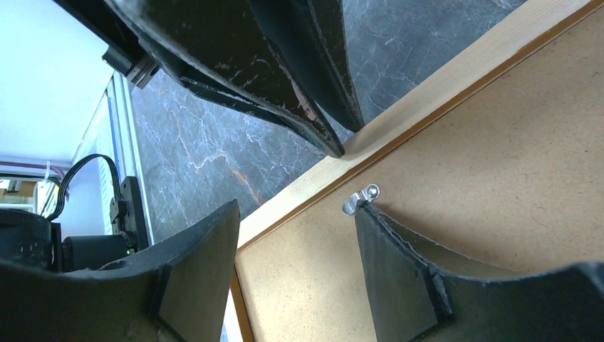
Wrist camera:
Input: Left or right: which way must the jaws travel to line up with the brown backing board near (491, 181)?
Output: right
Input: Is the target, the small metal clip near (367, 194), left or right of where the fingers are?
Output: right
Input: how far do the fingers have to go forward to get to the small metal clip near (367, 194)
Report lengths in inches. Digits only.
Output: 0.3
